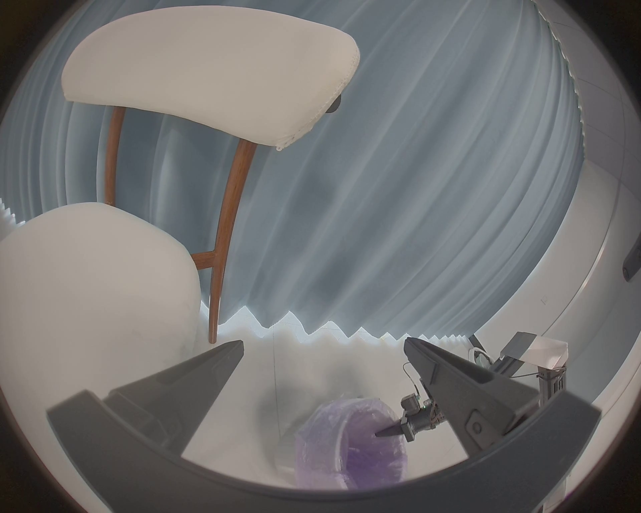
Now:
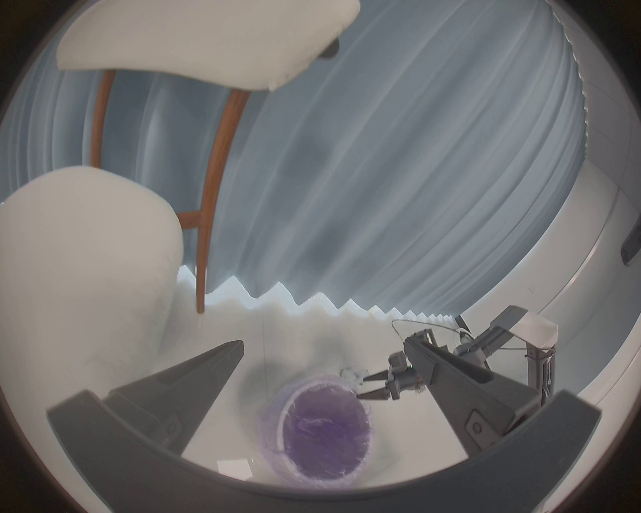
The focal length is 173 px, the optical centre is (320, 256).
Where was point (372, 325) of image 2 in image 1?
[384, 352]
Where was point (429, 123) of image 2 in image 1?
[429, 153]
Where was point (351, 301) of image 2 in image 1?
[361, 329]
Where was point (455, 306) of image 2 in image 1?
[467, 326]
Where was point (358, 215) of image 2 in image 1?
[365, 247]
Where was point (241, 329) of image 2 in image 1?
[252, 357]
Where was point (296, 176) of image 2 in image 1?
[304, 213]
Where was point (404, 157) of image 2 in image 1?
[406, 188]
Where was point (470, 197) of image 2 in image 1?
[474, 219]
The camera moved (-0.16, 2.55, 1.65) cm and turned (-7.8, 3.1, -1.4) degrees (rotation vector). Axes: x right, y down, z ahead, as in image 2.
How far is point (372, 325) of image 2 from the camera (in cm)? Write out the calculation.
Match in image 1: (384, 352)
Lens distortion: too large to triangulate
Depth ≈ 90.2 cm
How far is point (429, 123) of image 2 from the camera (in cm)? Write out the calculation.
Match in image 1: (429, 153)
Lens distortion: too large to triangulate
Depth ≈ 32.8 cm
